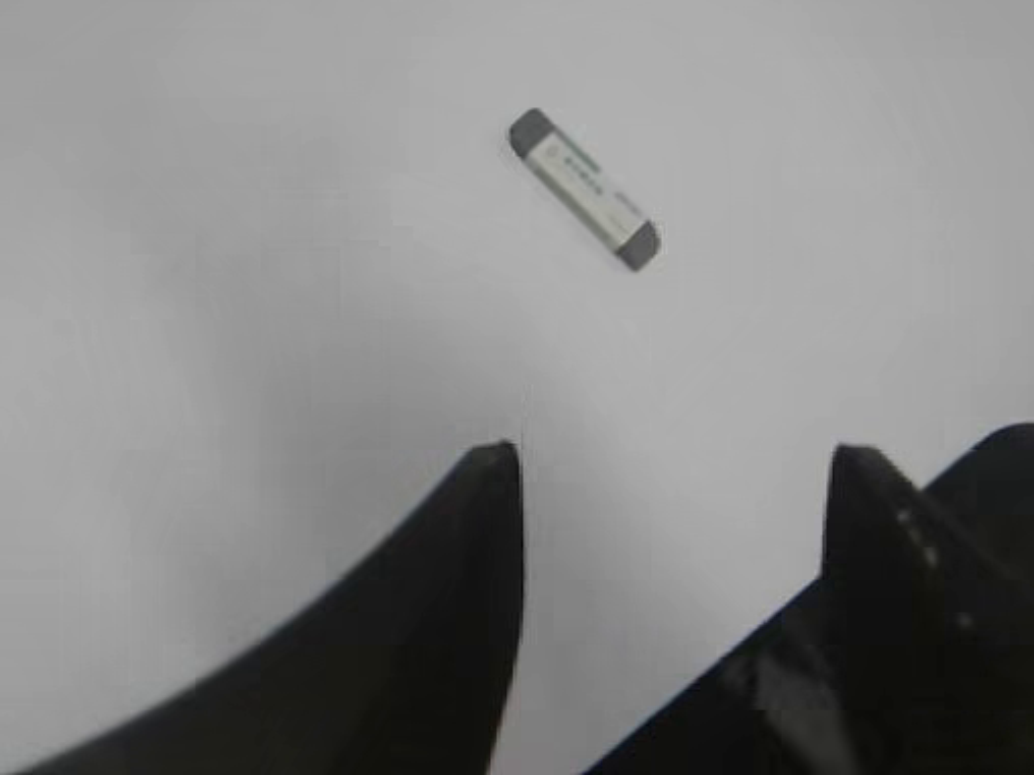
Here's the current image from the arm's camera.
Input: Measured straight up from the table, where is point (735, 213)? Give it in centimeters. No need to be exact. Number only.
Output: 0
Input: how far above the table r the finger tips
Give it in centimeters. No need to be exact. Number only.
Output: 19
